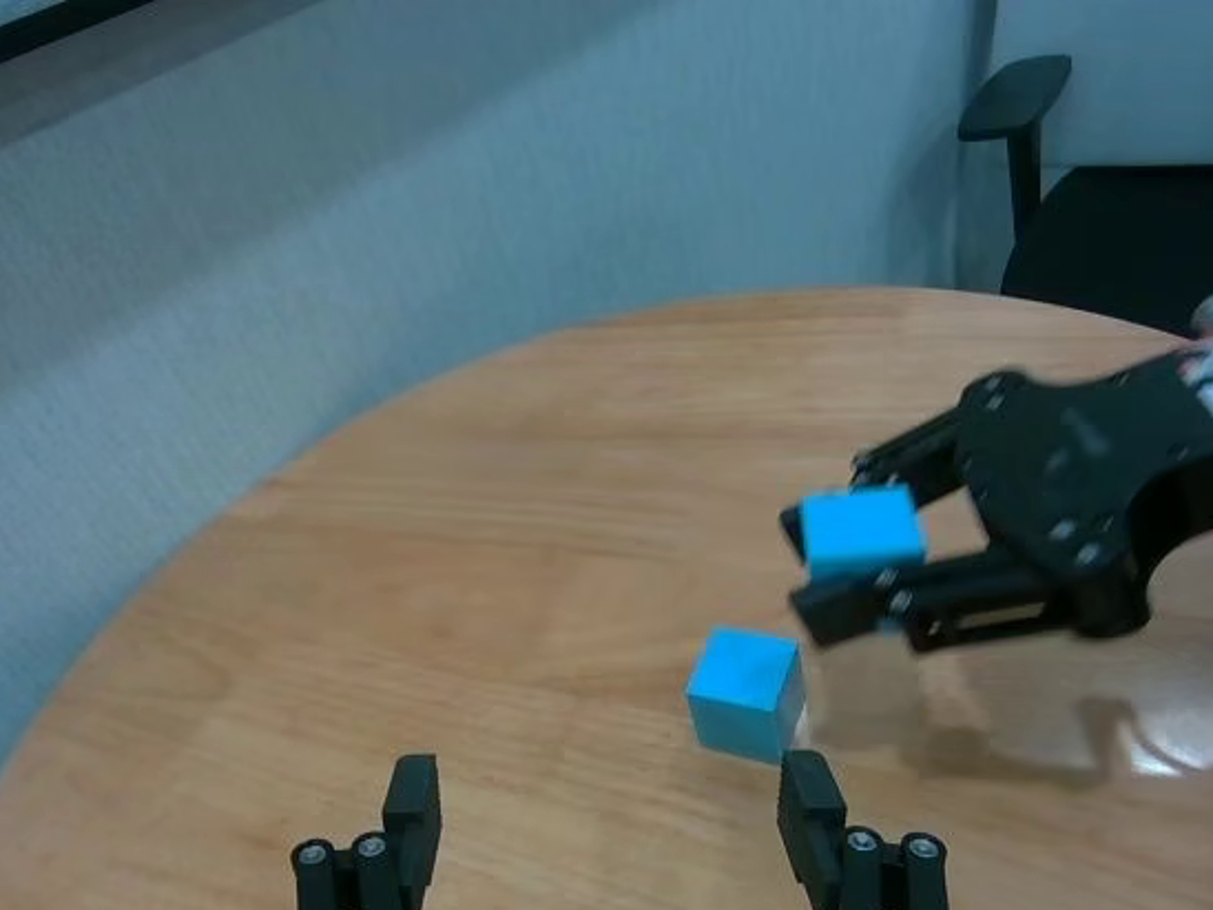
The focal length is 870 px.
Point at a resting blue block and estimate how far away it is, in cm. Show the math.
Position in the image: (747, 689)
Opposite edges: (729, 754), (761, 632)
Size in the image = √((761 − 729)² + (754 − 632)²) = 126 px
True size ≈ 4.3 cm
Distance from the camera = focal length × true size / size in the image = 870 × 4.3 / 126 = 29.7 cm
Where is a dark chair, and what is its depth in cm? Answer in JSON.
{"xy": [1019, 131], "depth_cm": 99.0}
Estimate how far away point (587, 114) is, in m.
0.66
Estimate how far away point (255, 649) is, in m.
0.41
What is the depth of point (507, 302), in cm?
64.6
